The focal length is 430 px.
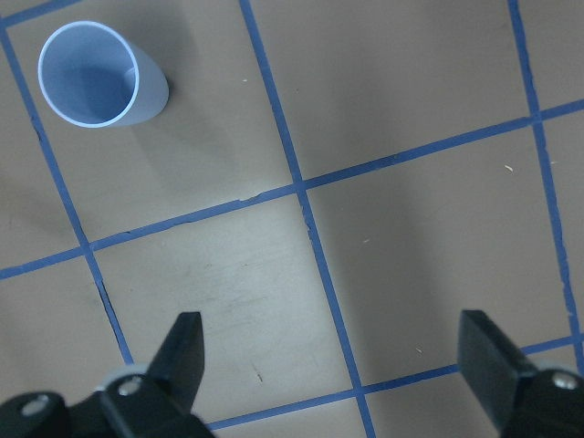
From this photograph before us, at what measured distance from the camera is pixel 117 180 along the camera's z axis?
44.2 centimetres

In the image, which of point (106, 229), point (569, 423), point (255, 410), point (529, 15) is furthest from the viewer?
point (255, 410)

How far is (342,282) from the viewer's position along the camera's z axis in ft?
1.482

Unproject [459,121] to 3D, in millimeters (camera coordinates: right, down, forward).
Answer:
(156, -93, 416)

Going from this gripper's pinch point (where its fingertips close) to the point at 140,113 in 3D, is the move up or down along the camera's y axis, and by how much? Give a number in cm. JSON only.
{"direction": "up", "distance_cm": 12.7}

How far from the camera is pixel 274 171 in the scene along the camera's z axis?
433mm

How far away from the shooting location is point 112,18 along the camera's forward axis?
0.415 m

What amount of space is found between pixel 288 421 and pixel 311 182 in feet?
0.894

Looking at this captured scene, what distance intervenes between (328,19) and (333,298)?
0.279 m

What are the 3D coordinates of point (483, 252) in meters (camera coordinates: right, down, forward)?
(0.189, 0.036, 0.439)

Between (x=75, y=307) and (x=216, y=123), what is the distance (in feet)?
0.843

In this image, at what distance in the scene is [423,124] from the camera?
16.46 inches

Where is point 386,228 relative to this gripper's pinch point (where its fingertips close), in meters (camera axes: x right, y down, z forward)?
(0.078, -0.027, 0.280)

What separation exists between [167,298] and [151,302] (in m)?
0.019

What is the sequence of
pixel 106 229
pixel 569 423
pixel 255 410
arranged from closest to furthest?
pixel 569 423 → pixel 106 229 → pixel 255 410

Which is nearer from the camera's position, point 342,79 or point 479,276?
point 342,79

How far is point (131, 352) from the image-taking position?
0.477 m

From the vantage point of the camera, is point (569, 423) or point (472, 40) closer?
point (569, 423)

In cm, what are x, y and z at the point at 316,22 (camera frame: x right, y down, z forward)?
(1.6, -18.5, 40.5)

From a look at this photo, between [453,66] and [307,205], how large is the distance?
19.5cm

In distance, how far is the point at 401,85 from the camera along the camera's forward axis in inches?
16.23

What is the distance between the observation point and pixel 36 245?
0.458 meters

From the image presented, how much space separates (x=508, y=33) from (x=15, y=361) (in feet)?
2.057

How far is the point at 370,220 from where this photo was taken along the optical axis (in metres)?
0.438

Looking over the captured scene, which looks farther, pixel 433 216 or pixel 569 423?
pixel 433 216

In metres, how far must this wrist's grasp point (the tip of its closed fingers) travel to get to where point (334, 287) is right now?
0.297

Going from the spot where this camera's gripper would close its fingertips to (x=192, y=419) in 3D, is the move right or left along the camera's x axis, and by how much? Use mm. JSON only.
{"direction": "left", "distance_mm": 32}
